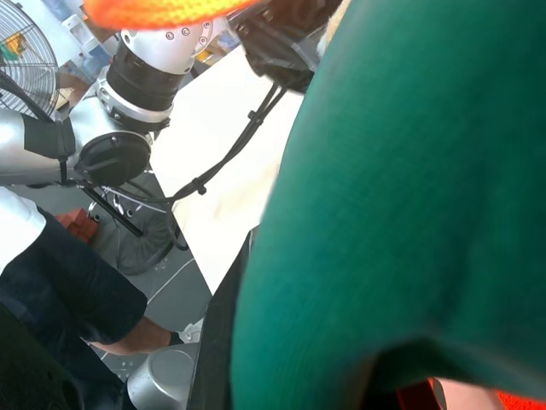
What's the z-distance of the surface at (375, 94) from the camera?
53 millimeters

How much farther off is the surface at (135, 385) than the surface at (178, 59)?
135 millimeters

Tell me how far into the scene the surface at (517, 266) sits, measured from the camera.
49 millimeters

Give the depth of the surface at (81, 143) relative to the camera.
277 millimeters

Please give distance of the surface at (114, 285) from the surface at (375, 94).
844 millimeters

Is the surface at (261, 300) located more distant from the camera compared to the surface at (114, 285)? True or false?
false

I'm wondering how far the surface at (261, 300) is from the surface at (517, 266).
40 millimeters

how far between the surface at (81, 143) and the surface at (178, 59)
109 millimeters

